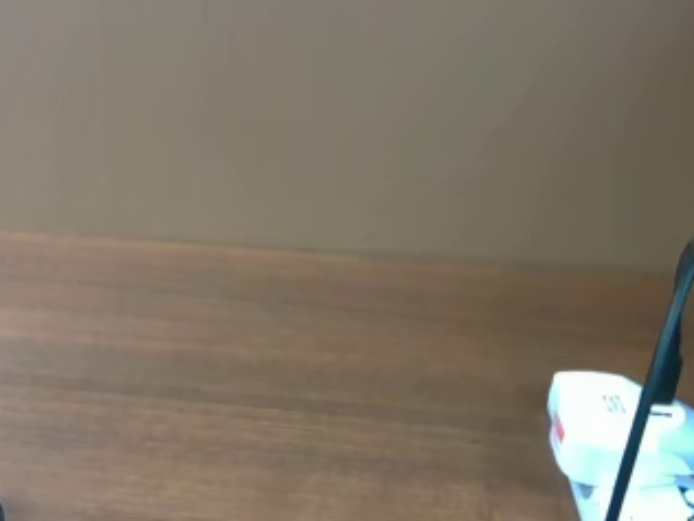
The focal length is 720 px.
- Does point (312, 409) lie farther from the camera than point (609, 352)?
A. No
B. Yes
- A. No
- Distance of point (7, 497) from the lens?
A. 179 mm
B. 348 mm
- B. 348 mm
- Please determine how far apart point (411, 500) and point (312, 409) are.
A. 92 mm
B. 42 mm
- A. 92 mm
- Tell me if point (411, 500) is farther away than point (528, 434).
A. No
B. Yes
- A. No
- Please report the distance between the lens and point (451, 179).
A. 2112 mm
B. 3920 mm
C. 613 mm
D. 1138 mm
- C. 613 mm
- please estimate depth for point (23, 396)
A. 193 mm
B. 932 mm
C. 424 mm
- C. 424 mm
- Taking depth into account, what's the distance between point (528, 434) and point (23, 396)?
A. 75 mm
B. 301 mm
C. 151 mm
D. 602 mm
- B. 301 mm
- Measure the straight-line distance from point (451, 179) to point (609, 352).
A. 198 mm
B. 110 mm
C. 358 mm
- A. 198 mm
